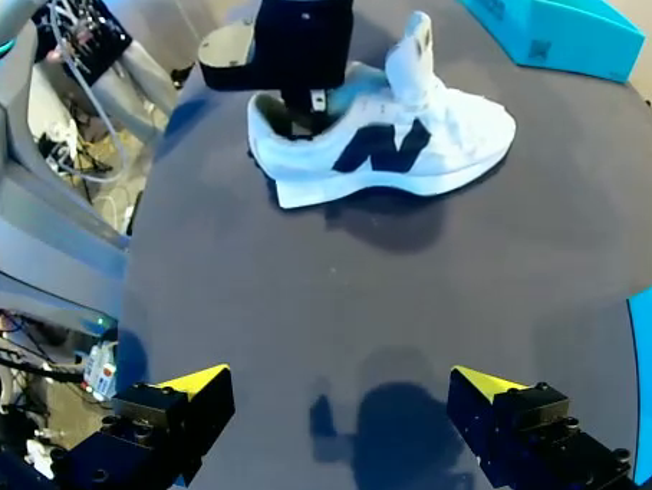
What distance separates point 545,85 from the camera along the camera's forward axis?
1.134 feet

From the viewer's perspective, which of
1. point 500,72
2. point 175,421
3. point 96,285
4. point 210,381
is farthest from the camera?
point 96,285

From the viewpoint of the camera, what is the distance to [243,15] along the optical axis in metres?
0.673

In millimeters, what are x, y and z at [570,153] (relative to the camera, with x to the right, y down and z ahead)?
(324, -130, 292)

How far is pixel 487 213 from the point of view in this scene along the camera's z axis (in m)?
0.289

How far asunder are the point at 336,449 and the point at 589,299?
0.300 meters

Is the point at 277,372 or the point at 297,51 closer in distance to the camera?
the point at 297,51

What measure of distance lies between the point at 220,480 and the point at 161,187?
41.2cm

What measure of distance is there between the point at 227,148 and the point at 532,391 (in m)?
0.444

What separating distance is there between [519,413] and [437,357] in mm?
199

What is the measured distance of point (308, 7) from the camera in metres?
0.145

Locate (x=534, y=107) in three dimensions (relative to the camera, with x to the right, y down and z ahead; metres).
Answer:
(0.302, -0.209, 0.332)

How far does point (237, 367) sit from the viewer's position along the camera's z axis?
28.4 centimetres

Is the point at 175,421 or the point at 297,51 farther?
the point at 297,51

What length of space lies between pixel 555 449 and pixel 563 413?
0.020 m

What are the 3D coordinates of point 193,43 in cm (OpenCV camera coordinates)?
(-103.8, -155.9, 178.9)

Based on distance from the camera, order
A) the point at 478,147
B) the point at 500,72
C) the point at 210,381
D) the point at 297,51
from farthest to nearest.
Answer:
the point at 500,72
the point at 478,147
the point at 297,51
the point at 210,381

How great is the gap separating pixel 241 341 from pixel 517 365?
0.275 meters

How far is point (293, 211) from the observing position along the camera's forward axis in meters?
0.341

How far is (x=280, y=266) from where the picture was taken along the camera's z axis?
0.317m

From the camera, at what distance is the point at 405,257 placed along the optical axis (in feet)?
0.953

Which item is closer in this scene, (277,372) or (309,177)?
(277,372)

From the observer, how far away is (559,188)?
10.96 inches
